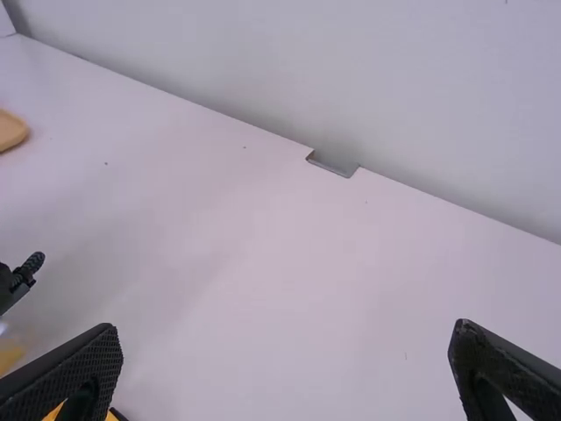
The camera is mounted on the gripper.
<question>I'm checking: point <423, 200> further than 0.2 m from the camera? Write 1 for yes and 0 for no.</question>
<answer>1</answer>
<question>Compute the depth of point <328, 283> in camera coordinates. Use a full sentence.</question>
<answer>Point <328, 283> lies at roughly 0.317 m from the camera.</answer>
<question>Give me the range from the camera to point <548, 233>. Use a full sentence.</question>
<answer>The distance between the camera and point <548, 233> comes out to 0.385 m.</answer>
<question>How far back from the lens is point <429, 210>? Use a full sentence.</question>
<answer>The depth of point <429, 210> is 0.395 m.</answer>
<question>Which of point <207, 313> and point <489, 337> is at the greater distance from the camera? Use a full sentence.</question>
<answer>Looking at point <207, 313> and point <489, 337>, the one further back is point <207, 313>.</answer>
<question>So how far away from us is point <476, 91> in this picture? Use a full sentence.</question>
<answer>In camera coordinates, point <476, 91> has a depth of 0.344 m.</answer>
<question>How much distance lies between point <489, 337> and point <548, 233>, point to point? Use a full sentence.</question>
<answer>The actual distance between point <489, 337> and point <548, 233> is close to 0.398 m.</answer>
